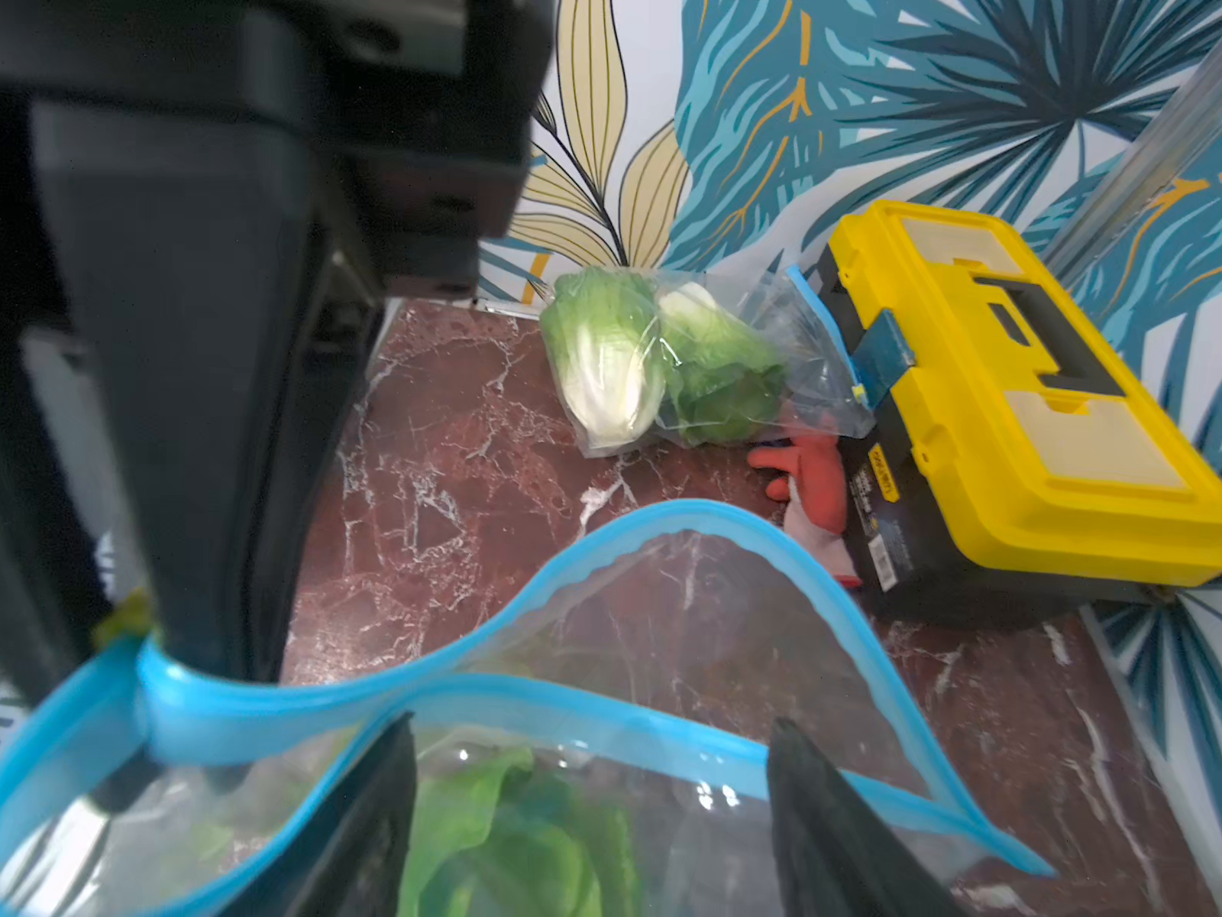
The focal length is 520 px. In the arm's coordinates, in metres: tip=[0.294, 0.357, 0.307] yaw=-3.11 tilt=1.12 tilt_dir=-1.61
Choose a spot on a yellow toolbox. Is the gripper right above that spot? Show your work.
Yellow toolbox: pixel (1017, 414)
Spot straight below the gripper: (513, 836)
Offset right in the image ~ 0.307 m
Offset up in the image ~ 0.215 m
Image right, in the arm's axes = (cos(yaw), sin(yaw)) = (cos(-3.11), sin(-3.11)) = (-1.000, -0.032)
Image up, in the arm's axes = (-sin(yaw), cos(yaw)) = (0.032, -1.000)
Move = offset right * image right + offset up * image up = 0.307 * (-1.000, -0.032) + 0.215 * (0.032, -1.000) = (-0.300, -0.225) m
Goal = tip + move = (0.294, 0.357) + (-0.300, -0.225) = (-0.006, 0.132) m
Length of the move = sqrt((-0.300)**2 + (-0.225)**2) = 0.375 m
Lined up (within 0.02 m)? 0.375 >= 0.02, so no
